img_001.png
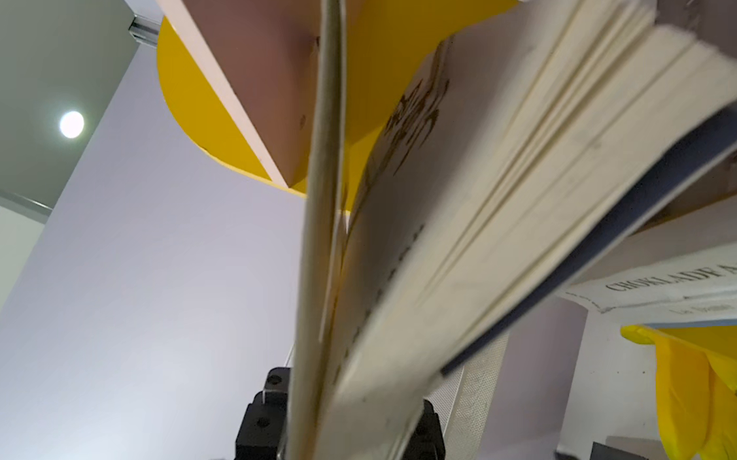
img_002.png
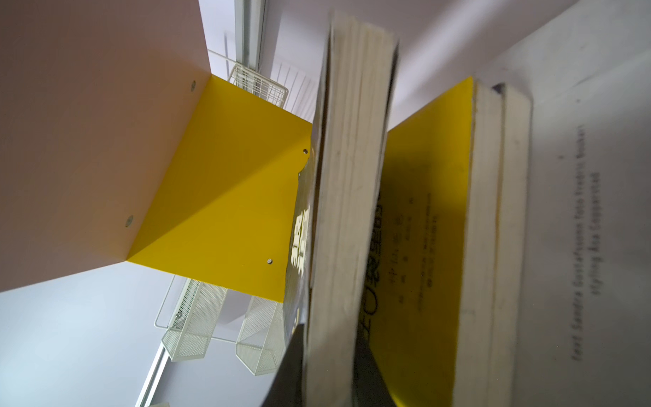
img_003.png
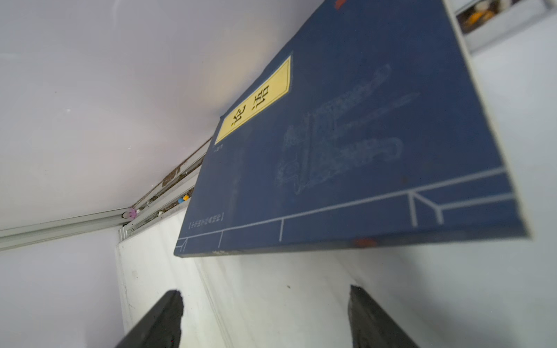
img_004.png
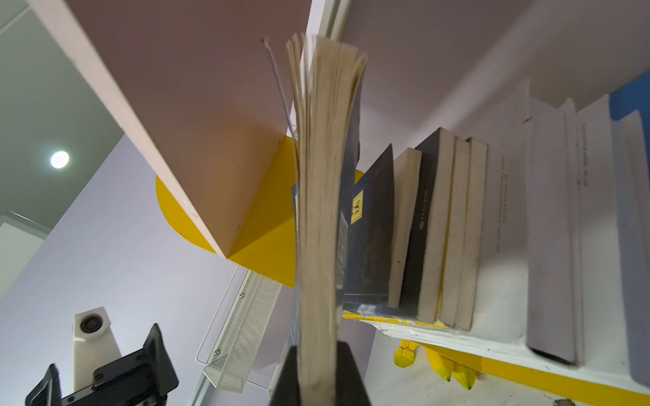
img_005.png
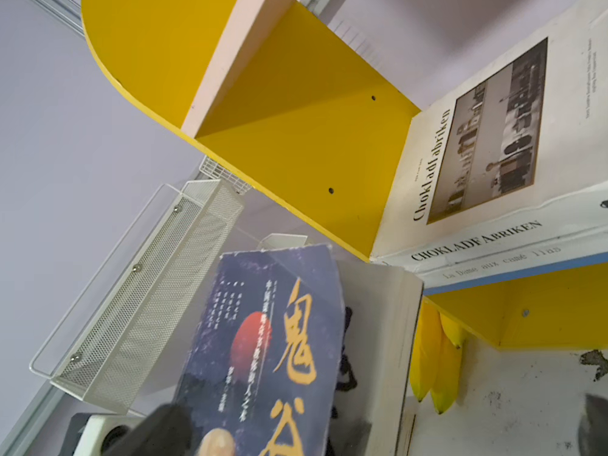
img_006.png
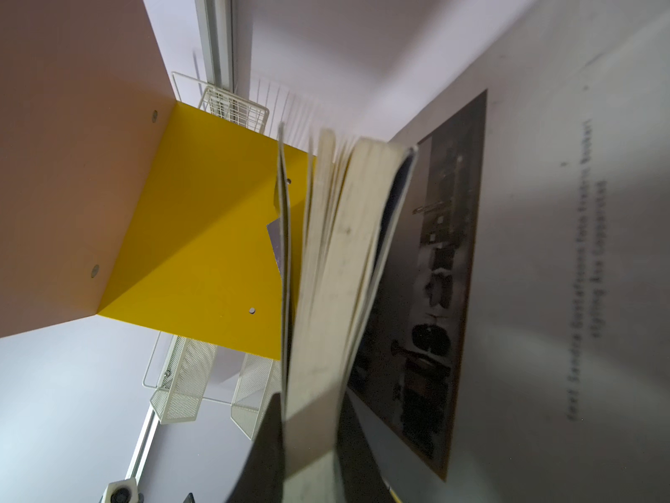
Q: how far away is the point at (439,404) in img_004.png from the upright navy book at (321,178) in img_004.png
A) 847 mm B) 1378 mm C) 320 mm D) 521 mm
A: D
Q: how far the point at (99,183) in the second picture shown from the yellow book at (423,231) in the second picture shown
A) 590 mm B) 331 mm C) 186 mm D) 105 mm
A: C
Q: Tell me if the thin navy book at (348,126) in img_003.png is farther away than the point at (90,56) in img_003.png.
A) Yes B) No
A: B
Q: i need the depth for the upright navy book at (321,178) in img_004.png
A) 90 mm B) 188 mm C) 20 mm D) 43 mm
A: A
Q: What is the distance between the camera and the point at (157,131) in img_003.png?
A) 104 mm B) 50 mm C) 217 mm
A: C
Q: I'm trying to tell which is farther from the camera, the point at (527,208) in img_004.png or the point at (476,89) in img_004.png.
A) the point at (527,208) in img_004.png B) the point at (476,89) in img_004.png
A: B
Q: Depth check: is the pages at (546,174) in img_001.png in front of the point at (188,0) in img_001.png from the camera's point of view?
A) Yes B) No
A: A
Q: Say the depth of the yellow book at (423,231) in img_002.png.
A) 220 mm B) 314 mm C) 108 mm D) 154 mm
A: C
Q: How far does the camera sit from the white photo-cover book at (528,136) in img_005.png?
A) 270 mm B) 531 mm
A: A
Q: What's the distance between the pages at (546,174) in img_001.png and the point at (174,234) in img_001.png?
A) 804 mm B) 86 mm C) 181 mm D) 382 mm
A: A
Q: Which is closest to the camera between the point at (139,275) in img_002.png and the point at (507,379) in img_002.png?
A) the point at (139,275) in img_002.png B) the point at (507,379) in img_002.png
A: B
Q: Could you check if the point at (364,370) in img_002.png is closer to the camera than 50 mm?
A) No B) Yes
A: A
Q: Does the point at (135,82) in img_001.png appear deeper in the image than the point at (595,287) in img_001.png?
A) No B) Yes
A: B
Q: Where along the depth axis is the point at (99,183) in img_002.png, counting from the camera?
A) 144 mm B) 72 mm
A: A
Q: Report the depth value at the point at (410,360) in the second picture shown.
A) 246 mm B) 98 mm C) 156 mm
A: B
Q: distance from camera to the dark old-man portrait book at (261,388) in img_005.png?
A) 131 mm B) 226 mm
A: B
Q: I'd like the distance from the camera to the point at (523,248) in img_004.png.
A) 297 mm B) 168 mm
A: B
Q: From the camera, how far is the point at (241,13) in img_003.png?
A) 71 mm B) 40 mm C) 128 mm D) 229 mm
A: C
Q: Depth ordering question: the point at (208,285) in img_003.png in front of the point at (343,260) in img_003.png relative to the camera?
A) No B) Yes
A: A
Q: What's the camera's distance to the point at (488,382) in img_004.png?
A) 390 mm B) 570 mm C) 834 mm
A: A
